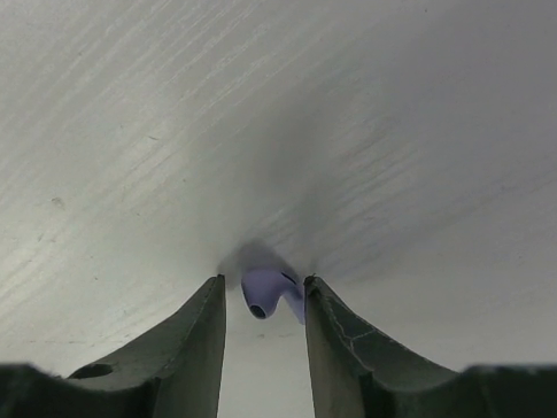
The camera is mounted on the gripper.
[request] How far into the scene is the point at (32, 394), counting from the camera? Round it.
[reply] about 0.03 metres
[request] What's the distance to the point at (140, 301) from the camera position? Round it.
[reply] about 0.16 metres
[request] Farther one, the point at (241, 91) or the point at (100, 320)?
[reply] the point at (100, 320)
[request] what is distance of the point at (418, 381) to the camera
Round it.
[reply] about 0.07 metres
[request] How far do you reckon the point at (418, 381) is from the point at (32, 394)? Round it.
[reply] about 0.05 metres
